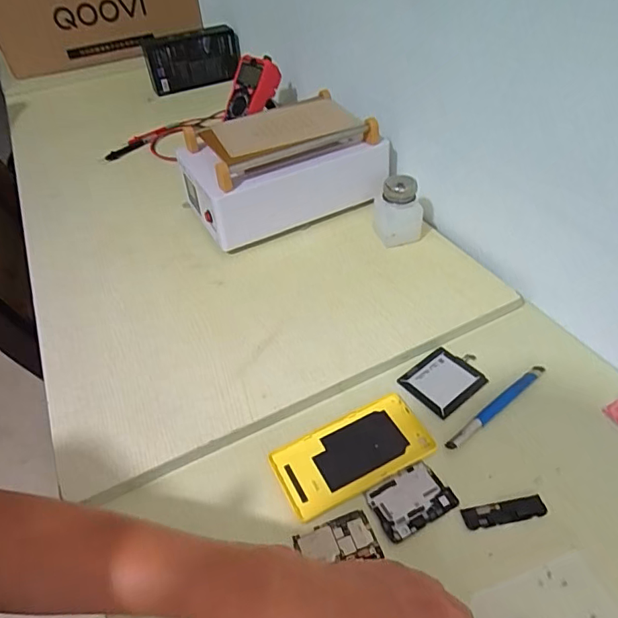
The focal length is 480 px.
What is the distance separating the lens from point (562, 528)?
0.376 metres

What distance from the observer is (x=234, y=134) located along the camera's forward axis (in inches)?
26.81

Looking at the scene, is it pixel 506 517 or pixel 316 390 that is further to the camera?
pixel 316 390

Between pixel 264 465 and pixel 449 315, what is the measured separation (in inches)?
9.83

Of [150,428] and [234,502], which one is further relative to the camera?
[150,428]

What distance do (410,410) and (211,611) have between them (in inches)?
10.19

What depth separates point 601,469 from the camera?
1.335 ft

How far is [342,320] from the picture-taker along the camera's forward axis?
0.540 metres

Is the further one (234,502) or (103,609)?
(234,502)

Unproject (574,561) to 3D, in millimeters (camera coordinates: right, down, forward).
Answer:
(198, 188, 359)

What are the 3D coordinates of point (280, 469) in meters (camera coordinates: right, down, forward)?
(-0.025, 0.142, 0.428)

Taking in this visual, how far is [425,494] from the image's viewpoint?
0.403m

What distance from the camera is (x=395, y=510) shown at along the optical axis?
394mm

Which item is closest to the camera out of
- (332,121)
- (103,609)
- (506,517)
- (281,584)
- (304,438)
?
(281,584)

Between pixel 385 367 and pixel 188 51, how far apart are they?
924 mm

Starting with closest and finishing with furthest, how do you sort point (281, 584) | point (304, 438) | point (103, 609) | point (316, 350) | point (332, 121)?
point (281, 584) < point (103, 609) < point (304, 438) < point (316, 350) < point (332, 121)

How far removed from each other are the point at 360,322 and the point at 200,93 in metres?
0.856

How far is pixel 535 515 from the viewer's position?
385mm

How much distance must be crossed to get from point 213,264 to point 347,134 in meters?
0.242

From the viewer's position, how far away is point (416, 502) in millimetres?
399

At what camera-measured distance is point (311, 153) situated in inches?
24.48

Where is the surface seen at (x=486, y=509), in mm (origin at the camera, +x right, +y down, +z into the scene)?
(144, 162, 391)

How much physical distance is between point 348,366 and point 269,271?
18.7cm
